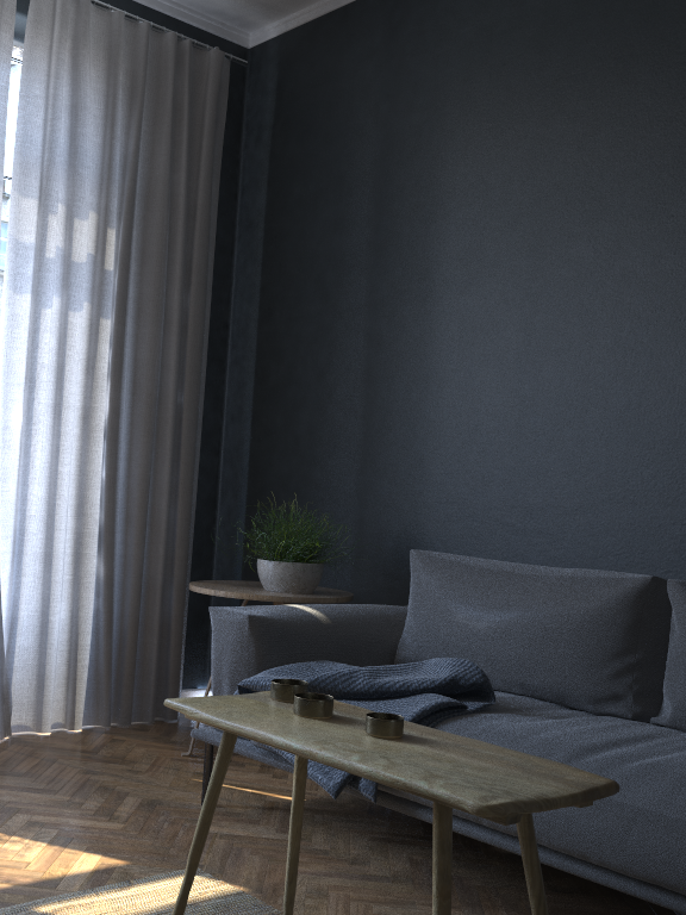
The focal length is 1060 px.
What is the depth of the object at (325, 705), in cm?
188.3
